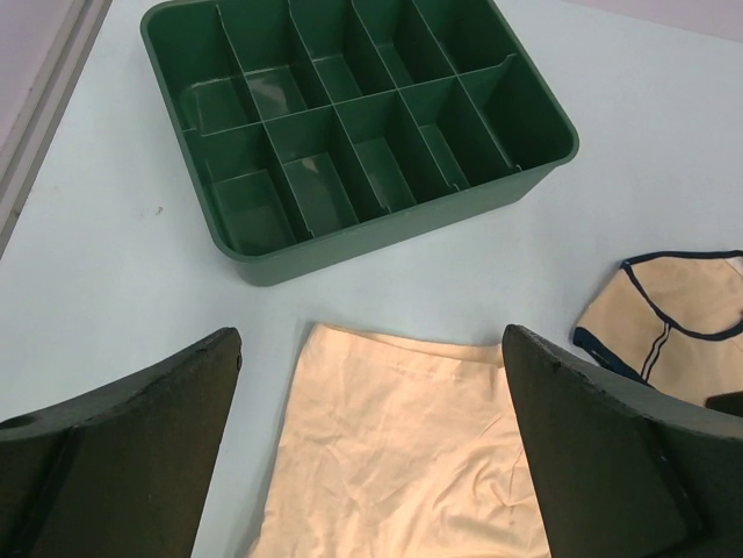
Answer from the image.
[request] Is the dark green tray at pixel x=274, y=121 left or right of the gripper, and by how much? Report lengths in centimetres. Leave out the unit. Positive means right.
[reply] -7.5
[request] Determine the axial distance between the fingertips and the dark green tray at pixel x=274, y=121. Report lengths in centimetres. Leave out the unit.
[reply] 24.5
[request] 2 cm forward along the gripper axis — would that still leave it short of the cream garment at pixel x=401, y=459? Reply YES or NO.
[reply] YES
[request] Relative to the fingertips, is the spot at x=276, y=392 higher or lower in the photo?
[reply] lower
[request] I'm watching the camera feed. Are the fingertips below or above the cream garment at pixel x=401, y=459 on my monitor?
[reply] above
